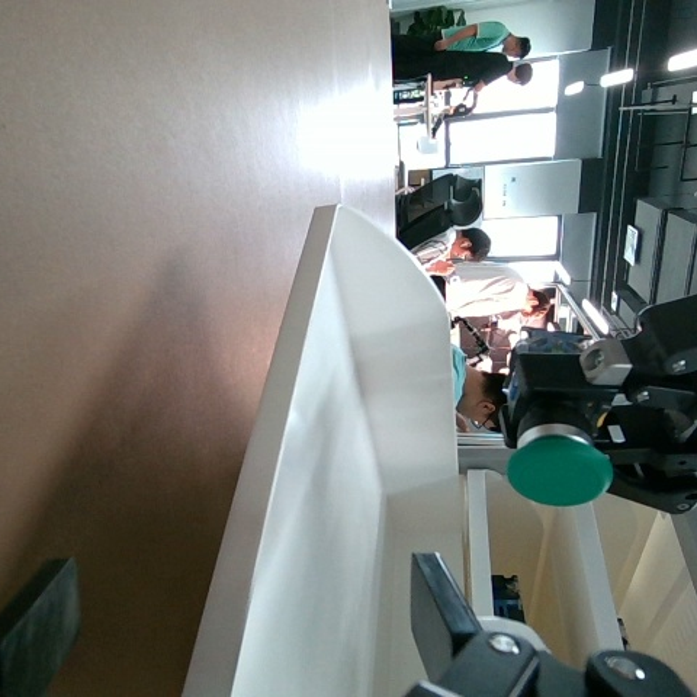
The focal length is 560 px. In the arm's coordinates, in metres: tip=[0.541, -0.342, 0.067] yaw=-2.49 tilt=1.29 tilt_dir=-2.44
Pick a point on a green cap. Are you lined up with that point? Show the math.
Green cap: pixel (559, 468)
Where the gripper would land if lowered straight down: (51, 545)
Error right in the image ≈ 0.190 m
Error up in the image ≈ -0.012 m, after correcting for the viewing angle (in raw pixels, the point is above the landing spot)
Image right, in the arm's axes = (cos(yaw), sin(yaw)) = (cos(-2.49), sin(-2.49)) = (-0.795, -0.606)
Image up, in the arm's axes = (-sin(yaw), cos(yaw)) = (0.606, -0.795)
Move = error right × image right + error up × image up = 0.190 × (-0.795, -0.606) + (-0.012) × (0.606, -0.795) = (-0.158, -0.106) m
Target = tip + move = (0.541, -0.342) + (-0.158, -0.106) = (0.383, -0.448) m
Length of the move = √((-0.158)² + (-0.106)²) = 0.190 m
Lined up (within 0.02 m)? 0.190 ≥ 0.02, so no
